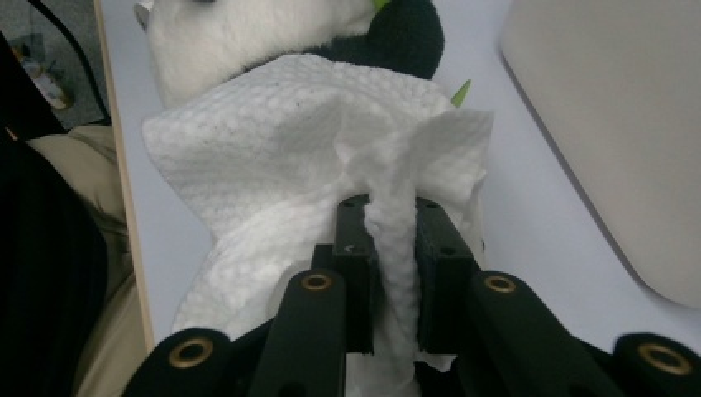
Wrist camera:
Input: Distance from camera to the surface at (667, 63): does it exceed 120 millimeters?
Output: Yes
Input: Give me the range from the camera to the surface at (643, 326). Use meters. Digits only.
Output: 0.209
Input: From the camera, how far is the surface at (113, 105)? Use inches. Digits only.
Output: 11.2
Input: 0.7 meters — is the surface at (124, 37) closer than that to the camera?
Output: Yes
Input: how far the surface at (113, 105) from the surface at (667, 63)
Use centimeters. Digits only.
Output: 35.6
